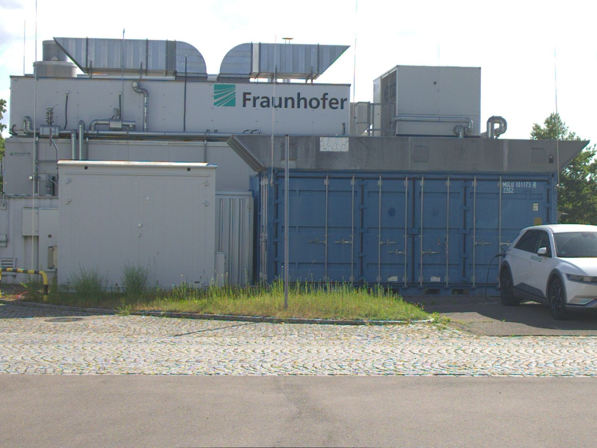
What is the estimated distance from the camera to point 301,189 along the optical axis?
2623 cm

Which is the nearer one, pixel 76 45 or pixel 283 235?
pixel 283 235

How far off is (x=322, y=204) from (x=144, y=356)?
1155cm

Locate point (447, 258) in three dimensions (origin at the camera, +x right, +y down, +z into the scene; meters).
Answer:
(3.07, 0.70, 26.47)

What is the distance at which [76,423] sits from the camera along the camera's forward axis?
9523 mm

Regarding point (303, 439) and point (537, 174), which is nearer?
point (303, 439)

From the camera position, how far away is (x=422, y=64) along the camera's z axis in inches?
1275

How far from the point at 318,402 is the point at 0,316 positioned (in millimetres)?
12421

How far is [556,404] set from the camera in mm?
11410

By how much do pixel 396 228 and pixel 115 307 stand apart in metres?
6.47

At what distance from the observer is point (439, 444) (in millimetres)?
8900

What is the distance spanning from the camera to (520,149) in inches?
1049

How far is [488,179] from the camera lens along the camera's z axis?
1046 inches

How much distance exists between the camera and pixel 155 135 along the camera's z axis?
1254 inches

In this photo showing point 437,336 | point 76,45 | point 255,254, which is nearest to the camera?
point 437,336

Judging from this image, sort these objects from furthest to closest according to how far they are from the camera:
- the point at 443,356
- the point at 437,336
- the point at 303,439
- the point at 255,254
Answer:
the point at 255,254
the point at 437,336
the point at 443,356
the point at 303,439

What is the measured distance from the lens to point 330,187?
26.2 m

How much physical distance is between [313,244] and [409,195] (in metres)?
2.22

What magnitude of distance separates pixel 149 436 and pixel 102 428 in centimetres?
57

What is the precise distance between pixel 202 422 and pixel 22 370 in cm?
404

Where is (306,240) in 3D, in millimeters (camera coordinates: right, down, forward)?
(158, 343, 26147)

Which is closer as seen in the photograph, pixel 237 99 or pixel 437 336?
pixel 437 336

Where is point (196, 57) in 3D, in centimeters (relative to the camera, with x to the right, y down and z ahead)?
(-259, -420, 3242)
